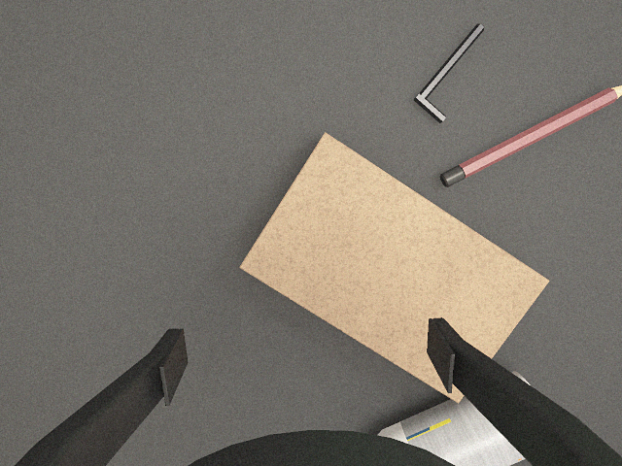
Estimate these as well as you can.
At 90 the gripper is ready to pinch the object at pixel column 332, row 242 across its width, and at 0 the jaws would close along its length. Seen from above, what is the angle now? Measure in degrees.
~35°

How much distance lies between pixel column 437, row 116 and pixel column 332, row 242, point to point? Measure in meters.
~0.116 m

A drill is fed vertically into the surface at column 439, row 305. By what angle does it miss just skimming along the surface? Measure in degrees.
~90°

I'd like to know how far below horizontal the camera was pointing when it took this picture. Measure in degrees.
~82°

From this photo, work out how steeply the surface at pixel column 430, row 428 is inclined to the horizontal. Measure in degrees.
~69°

